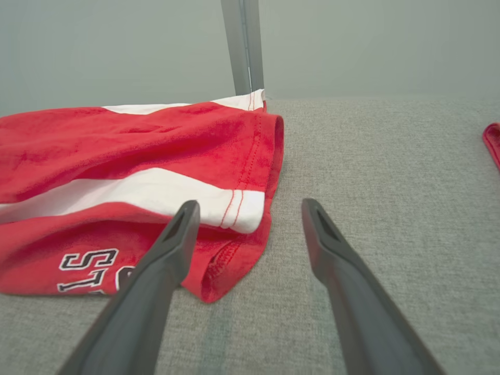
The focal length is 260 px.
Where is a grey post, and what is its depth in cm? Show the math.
Position in the image: (243, 47)
Opposite edges: (228, 47), (261, 45)
Apparent size = sqrt((261 - 228)**2 + (47 - 45)**2) = 33 px
Real size ~ 7.3 cm
Distance = focal length * real size / apparent size = 260 * 7.3 / 33 = 57.5 cm
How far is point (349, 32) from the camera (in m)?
0.51
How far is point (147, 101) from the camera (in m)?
0.70
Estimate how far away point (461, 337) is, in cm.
10.7
